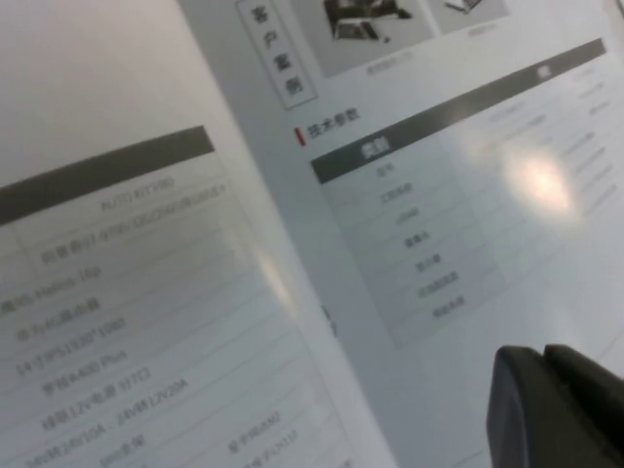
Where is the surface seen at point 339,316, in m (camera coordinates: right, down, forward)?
(0.010, 0.023, 0.185)

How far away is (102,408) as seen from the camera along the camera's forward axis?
0.149 m

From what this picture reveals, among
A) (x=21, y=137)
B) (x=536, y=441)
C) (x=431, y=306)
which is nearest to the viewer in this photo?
(x=536, y=441)

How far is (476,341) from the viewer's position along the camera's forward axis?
0.679ft

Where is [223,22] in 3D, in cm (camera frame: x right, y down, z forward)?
(-2.6, -6.8, 18.3)

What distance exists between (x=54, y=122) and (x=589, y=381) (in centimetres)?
13.5

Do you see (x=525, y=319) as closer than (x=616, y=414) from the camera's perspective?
No

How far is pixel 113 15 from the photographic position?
16.5cm

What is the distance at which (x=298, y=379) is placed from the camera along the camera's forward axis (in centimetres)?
17.4

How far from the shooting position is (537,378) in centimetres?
9.6

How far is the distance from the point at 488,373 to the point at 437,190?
0.066m

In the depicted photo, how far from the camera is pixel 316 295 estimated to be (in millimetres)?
182

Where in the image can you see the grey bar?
[458,111]

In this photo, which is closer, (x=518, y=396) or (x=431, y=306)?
(x=518, y=396)

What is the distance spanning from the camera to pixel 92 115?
6.19 inches

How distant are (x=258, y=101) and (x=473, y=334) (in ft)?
0.355

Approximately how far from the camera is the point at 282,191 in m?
0.181

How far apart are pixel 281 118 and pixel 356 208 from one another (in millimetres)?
38
